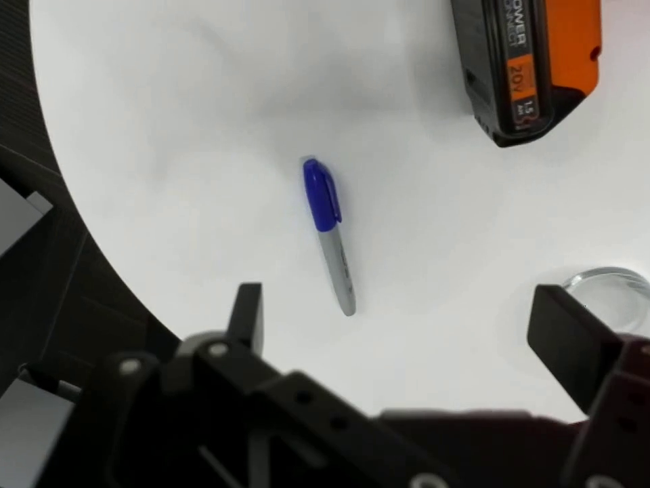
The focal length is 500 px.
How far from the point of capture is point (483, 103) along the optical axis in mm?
286

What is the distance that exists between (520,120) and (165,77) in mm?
230

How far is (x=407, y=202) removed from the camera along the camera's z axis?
0.377 meters

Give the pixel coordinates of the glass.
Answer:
(619, 309)

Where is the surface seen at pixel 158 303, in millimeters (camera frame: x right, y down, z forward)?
(-153, 55, 448)

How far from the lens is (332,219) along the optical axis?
14.67 inches

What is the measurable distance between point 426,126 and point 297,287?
0.561 ft

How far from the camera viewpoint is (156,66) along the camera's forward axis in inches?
13.17

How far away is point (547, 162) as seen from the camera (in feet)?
1.153

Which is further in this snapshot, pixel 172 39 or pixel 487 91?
pixel 172 39

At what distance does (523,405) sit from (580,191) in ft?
0.724

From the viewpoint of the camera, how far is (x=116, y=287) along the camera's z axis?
133.5cm

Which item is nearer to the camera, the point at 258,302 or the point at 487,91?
the point at 258,302

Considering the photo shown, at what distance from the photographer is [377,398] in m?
0.488

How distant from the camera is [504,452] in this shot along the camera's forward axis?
8.8 centimetres

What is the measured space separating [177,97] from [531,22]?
0.748ft

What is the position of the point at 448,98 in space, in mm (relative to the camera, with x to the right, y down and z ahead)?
(82, -96, 334)

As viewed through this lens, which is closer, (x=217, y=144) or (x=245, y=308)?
(x=245, y=308)
